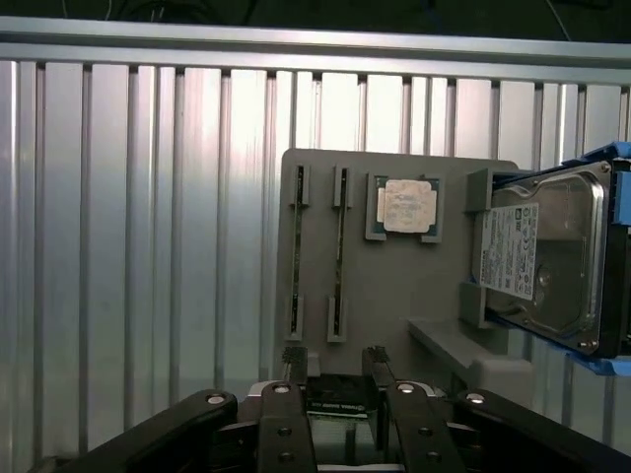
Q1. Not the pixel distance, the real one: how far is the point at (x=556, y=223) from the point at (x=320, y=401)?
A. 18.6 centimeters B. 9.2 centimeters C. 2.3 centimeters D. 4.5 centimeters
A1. A

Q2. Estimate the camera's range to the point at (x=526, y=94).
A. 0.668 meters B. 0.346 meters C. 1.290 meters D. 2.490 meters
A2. B

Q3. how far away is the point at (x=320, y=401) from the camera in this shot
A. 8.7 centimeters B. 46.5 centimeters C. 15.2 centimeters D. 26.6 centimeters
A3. D

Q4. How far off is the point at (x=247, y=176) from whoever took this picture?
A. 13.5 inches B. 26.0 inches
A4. A

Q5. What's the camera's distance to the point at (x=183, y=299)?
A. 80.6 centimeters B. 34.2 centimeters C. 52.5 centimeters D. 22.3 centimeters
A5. B

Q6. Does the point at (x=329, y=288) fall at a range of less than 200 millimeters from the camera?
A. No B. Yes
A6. A

